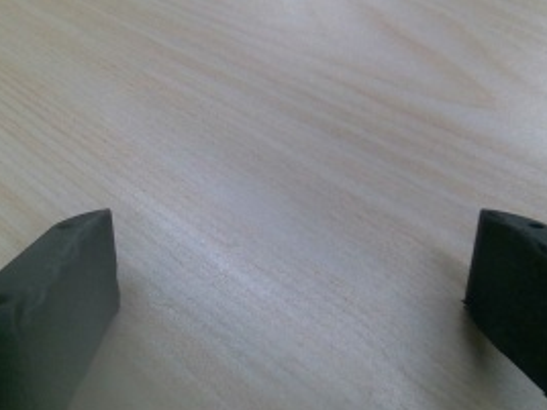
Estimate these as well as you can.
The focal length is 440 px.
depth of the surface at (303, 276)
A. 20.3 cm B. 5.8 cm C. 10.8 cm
C
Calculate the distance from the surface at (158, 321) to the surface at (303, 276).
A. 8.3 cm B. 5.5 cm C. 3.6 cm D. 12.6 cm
C
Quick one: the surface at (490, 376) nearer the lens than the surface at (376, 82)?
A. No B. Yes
B
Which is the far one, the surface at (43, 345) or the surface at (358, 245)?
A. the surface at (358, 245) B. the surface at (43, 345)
A
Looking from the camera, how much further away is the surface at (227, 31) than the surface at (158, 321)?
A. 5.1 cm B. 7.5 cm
A
